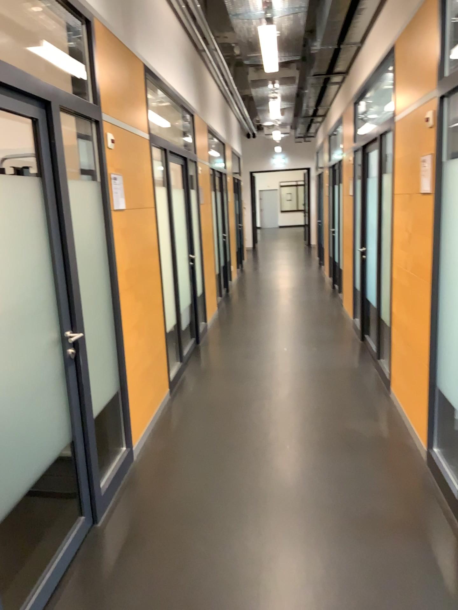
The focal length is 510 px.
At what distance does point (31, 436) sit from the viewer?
6.74 ft

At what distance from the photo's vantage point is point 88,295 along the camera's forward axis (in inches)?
106

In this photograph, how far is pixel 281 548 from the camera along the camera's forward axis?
2.37 meters

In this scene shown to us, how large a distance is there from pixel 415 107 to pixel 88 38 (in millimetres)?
1839

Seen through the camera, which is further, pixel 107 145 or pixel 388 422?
pixel 388 422

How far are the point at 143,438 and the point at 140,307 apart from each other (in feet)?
2.89

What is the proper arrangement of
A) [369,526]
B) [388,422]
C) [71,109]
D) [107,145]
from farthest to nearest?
[388,422] → [107,145] → [369,526] → [71,109]

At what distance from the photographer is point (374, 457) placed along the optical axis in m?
3.14

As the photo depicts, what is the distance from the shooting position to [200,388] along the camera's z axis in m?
4.48

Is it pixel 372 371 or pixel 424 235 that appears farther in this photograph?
pixel 372 371

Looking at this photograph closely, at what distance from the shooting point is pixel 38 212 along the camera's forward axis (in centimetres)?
220

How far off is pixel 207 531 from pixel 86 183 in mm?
1936

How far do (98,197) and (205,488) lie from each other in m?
1.76

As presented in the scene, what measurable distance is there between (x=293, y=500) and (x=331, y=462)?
1.53ft

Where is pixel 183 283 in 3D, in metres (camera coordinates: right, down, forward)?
(-0.42, -0.14, 4.88)

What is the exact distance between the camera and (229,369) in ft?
16.2

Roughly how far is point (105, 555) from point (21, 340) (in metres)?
1.11

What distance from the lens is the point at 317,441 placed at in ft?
11.1

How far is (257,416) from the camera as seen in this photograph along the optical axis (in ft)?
12.5

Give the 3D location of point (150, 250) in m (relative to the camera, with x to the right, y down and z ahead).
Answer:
(-0.53, -0.33, 3.49)

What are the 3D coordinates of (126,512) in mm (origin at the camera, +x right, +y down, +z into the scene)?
(-537, 1132, 2701)

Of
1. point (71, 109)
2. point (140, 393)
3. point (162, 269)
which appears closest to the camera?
point (71, 109)

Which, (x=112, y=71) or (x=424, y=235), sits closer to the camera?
(x=424, y=235)
